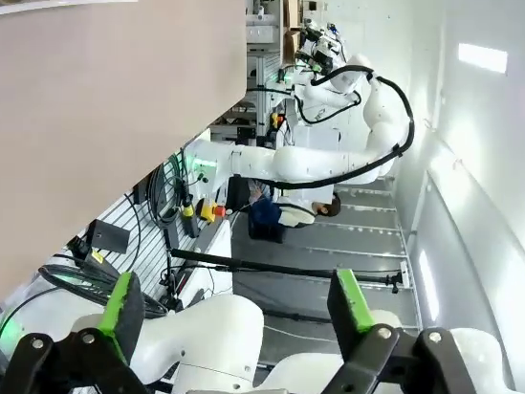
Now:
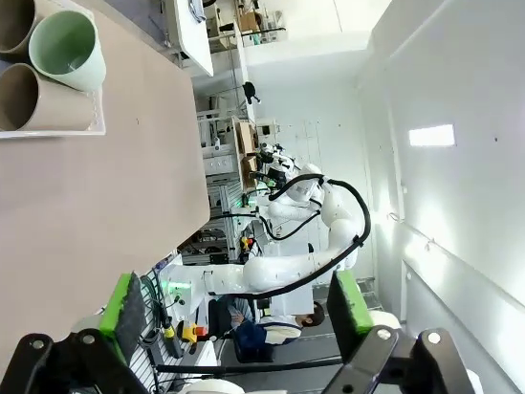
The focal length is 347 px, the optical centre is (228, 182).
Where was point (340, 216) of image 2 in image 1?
[384, 119]
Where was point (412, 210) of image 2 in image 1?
[445, 122]
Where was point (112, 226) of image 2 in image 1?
[139, 105]
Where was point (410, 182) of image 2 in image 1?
[450, 93]
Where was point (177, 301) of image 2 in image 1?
[200, 179]
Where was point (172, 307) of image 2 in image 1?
[195, 185]
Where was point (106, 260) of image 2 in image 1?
[129, 145]
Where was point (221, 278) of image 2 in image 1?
[249, 161]
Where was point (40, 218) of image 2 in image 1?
[52, 103]
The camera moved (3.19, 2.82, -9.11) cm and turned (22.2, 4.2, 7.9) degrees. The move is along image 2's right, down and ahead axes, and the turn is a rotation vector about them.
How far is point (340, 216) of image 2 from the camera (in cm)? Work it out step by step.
Match in image 1: (384, 119)
Lens distortion: too large to triangulate
Depth by eye ≈ 122.1 cm
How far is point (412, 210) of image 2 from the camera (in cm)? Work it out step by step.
Match in image 1: (445, 122)
Lens distortion: too large to triangulate
Depth by eye ≈ 339.8 cm
